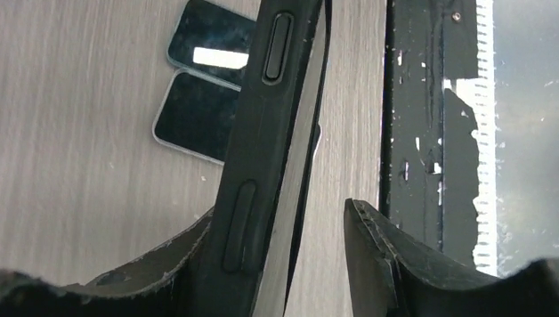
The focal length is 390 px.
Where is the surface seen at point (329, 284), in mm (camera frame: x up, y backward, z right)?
(-120, -364, 48)

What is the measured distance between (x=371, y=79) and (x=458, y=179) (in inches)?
5.59

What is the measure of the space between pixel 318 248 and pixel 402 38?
0.243 metres

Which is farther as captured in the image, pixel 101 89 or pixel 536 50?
pixel 536 50

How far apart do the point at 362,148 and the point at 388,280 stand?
12.39 inches

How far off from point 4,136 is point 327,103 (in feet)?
0.931

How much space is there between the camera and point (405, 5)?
41.9 centimetres

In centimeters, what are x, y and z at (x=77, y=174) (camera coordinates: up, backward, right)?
(-1.4, -33.7, -17.1)

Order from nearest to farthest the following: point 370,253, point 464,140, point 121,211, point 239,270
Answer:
point 239,270 → point 370,253 → point 121,211 → point 464,140

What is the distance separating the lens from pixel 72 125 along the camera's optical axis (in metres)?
0.341

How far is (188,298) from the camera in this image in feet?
0.250

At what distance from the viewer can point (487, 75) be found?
42.5cm

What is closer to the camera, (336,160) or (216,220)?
(216,220)

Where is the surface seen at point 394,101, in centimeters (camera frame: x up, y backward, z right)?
(6.0, -40.1, 12.3)

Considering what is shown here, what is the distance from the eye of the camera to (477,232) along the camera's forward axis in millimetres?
396

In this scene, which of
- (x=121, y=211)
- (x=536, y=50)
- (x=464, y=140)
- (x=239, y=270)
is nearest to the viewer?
(x=239, y=270)

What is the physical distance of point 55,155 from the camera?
13.21 inches

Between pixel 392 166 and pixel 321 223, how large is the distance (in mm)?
95

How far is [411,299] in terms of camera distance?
0.066m

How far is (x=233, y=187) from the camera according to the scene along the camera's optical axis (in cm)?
7.8

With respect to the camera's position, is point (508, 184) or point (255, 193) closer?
point (255, 193)

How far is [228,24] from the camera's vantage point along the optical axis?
371 mm

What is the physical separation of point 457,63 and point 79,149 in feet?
1.290
